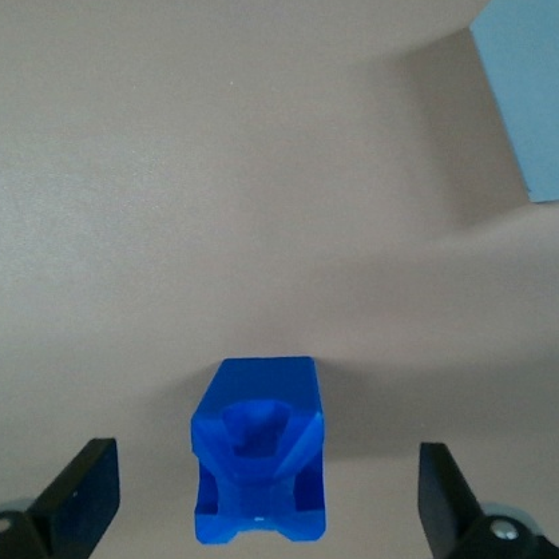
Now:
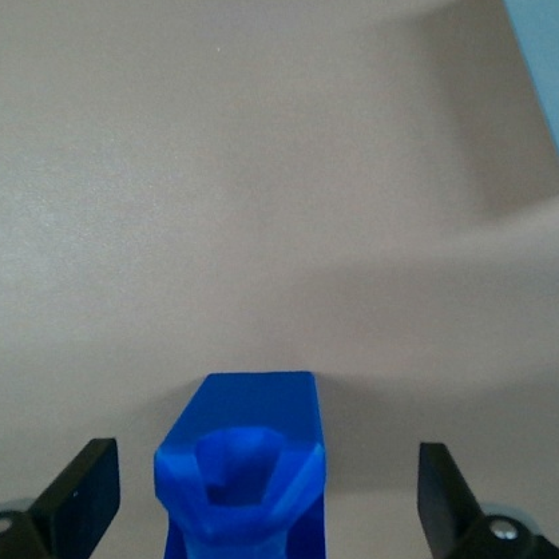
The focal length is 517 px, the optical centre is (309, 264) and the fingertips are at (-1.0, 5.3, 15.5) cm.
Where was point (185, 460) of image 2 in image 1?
[215, 423]
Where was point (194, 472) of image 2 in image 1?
[223, 432]
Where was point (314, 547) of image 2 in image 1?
[316, 490]
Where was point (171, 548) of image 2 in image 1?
[205, 491]
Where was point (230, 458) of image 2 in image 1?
[248, 423]
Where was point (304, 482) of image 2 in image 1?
[307, 440]
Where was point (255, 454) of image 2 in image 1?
[267, 421]
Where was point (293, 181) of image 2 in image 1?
[295, 195]
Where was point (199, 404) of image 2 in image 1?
[220, 382]
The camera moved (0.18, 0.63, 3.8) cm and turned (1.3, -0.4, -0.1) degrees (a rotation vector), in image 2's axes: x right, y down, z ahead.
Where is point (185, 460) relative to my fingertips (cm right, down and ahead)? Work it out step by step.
In image 1: (215, 423)
Lens distortion: small
Without the rotation = (215, 423) rotated by (-1.3, 0.4, 0.1) degrees = (218, 436)
Parallax in x = 218 - 185 = 33 px
Pixels from centre = 218 - 309 = -91 px
Depth = (focal length × move right - pixels from centre × move ahead) / parallax = (517 × 0.18 - (-91) × 3.8) / 33 = (93.06 - (-345.8)) / 33 = 438.86 / 33 = 13.3 cm
Right of the camera = (x - centre x) × depth / focal length = (185 - 309) × 13.3 / 517 = -3.2 cm
Down from the camera = (y - centre y) × depth / focal length = (460 - 264) × 13.3 / 517 = 5.0 cm
Offset = (right, down, depth) - fingertips = (-3.2, 5.0, 13.3) - (-1.0, 5.3, 15.5) = (-2.2, -0.3, -2.2) cm
Is that point where the fingertips would close? maybe
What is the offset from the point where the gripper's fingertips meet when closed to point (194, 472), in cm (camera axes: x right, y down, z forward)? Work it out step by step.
In image 1: (223, 432)
Lens distortion: small
Without the rotation = (223, 432) rotated by (-1.3, 0.4, 0.1) degrees = (226, 445)
Parallax in x = 226 - 194 = 32 px
Pixels from centre = 226 - 309 = -83 px
Depth = (focal length × move right - pixels from centre × move ahead) / parallax = (517 × 0.18 - (-83) × 3.8) / 32 = (93.06 - (-315.4)) / 32 = 408.46 / 32 = 12.8 cm
Right of the camera = (x - centre x) × depth / focal length = (194 - 309) × 12.8 / 517 = -2.8 cm
Down from the camera = (y - centre y) × depth / focal length = (472 - 264) × 12.8 / 517 = 5.1 cm
Offset = (right, down, depth) - fingertips = (-2.8, 5.1, 12.8) - (-1.0, 5.3, 15.5) = (-1.8, -0.2, -2.7) cm
Is that point where the fingertips would close? maybe
